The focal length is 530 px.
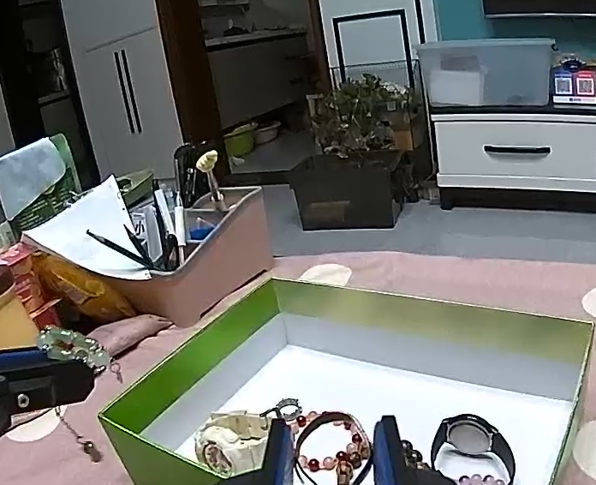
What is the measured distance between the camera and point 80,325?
23.35 inches

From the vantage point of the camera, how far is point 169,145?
9.482 feet

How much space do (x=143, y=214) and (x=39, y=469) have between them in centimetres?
35.5

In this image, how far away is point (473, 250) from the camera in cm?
162.4

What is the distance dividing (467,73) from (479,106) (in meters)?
0.13

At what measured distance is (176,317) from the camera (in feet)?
1.87

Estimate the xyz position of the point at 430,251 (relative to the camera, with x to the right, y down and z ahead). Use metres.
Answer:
(0.427, 0.025, 1.673)

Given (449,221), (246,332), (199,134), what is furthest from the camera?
(199,134)

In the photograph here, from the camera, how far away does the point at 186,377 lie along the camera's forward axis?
1.275ft

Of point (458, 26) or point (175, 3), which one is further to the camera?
point (175, 3)

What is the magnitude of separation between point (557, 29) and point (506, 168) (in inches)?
24.75

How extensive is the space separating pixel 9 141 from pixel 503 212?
3.48 meters

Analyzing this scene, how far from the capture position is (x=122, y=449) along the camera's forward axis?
0.32 meters

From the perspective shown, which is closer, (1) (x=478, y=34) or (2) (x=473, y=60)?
(2) (x=473, y=60)

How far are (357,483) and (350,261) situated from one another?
0.35 metres

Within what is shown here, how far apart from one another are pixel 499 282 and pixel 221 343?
11.74 inches

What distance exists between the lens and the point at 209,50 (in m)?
3.06

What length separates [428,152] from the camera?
207.4 cm

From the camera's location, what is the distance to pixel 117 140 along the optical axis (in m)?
3.06

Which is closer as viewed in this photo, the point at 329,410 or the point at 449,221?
the point at 329,410

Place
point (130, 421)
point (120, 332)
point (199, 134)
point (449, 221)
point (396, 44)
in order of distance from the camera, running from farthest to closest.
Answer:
point (199, 134), point (396, 44), point (449, 221), point (120, 332), point (130, 421)

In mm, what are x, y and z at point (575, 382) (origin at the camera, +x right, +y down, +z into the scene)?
(199, 98, 332)

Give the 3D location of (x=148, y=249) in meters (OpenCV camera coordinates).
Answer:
(-0.173, 0.006, 0.594)
